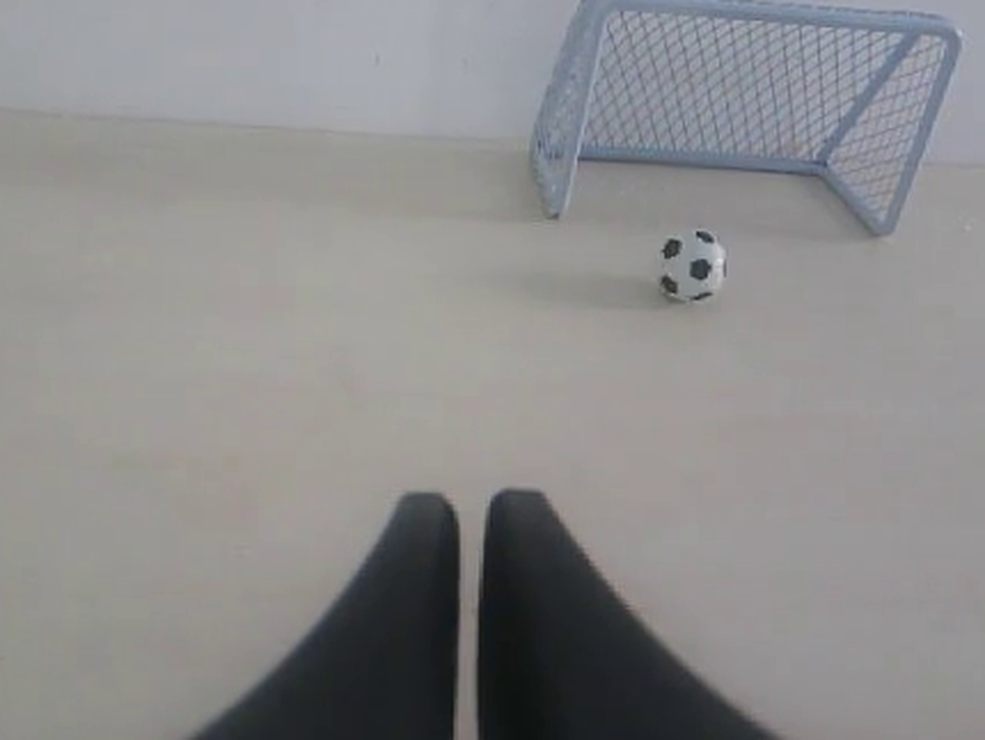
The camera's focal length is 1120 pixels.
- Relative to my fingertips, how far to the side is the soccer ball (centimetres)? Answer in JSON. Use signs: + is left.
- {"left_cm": -10.5}
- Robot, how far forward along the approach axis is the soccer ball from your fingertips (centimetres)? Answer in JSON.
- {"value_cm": 41.9}
